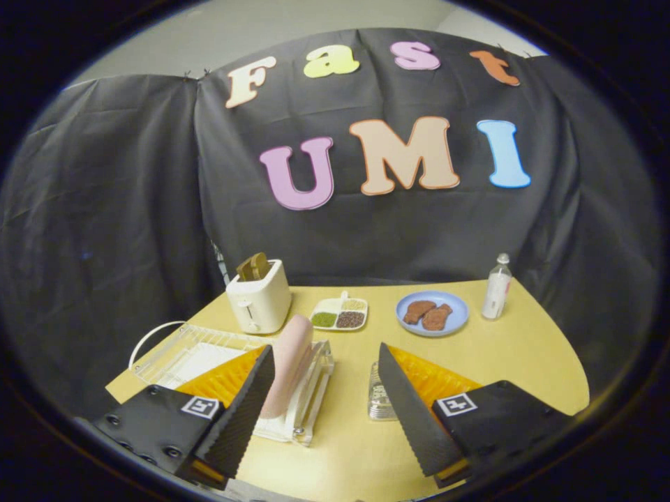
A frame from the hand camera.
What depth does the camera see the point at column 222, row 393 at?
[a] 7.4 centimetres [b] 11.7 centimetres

a

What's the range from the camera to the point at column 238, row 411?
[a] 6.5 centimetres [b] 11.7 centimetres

a

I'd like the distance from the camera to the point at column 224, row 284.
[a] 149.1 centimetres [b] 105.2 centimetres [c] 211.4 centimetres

b

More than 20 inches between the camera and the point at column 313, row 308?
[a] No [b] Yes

b

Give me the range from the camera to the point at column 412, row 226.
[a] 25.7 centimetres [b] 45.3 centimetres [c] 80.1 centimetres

c

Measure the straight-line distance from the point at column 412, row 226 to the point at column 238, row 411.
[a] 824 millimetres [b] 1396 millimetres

a

